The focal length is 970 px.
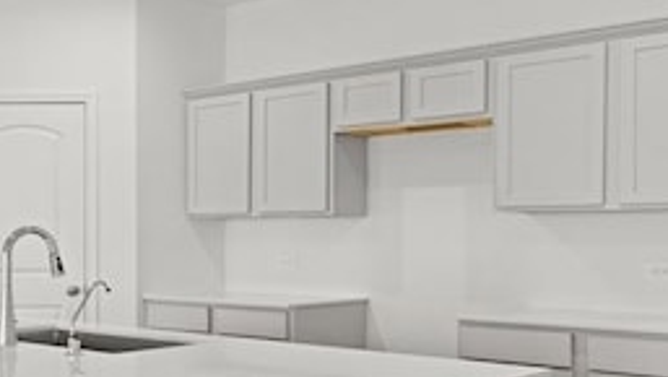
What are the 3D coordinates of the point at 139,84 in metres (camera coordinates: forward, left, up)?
(5.41, 1.09, 0.59)

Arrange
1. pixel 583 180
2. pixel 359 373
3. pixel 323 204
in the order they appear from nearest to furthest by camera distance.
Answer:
1. pixel 359 373
2. pixel 583 180
3. pixel 323 204

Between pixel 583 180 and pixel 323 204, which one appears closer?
pixel 583 180

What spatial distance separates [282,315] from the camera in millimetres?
4868

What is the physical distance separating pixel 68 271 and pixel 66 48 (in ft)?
4.12

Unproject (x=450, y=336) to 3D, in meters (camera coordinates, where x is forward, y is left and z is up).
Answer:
(5.08, -0.57, -0.75)

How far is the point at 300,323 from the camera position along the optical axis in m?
4.91

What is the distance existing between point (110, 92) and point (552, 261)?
2470 millimetres

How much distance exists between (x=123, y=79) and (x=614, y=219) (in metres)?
2.61

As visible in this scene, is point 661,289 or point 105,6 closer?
point 661,289

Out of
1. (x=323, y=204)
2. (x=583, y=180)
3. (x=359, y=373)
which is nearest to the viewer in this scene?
(x=359, y=373)

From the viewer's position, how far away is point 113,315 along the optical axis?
530 cm

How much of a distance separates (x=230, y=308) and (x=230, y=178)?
32.6 inches

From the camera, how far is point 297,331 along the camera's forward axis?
4890mm

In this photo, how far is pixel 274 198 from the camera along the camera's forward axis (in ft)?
17.6

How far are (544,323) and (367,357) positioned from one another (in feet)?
5.06

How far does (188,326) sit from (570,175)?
2.06 meters

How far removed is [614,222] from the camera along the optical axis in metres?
4.65

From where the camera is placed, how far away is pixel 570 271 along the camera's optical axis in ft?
15.6

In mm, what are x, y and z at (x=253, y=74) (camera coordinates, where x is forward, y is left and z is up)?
(5930, 494, 684)

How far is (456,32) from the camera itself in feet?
17.1

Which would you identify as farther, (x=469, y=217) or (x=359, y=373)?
(x=469, y=217)

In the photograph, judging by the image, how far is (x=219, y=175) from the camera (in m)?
5.55
